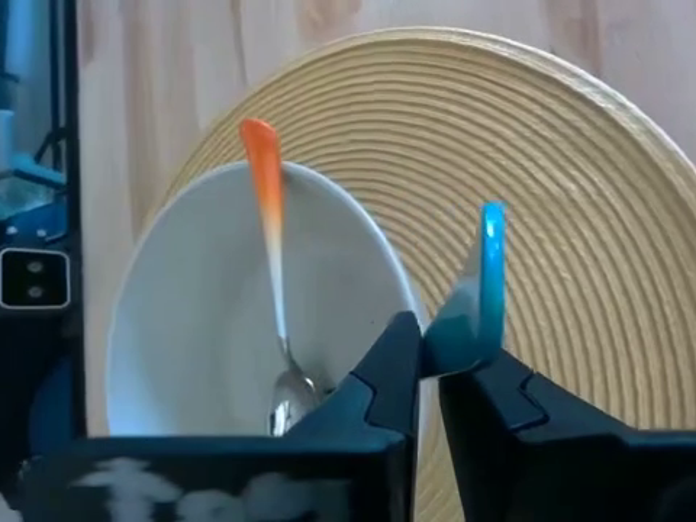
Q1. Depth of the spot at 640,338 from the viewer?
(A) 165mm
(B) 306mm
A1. A

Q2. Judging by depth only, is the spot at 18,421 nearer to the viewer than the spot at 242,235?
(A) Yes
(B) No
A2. B

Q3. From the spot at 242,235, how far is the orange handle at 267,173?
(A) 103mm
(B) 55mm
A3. B

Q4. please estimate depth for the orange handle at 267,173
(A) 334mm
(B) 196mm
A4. B

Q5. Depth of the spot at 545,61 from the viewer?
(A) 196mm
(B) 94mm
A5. A

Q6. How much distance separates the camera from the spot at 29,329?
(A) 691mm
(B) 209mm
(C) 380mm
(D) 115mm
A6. A

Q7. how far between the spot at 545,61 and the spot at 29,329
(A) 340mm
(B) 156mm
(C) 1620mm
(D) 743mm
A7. D

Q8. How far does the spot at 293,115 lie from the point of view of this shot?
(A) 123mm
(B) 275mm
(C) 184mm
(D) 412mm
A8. B

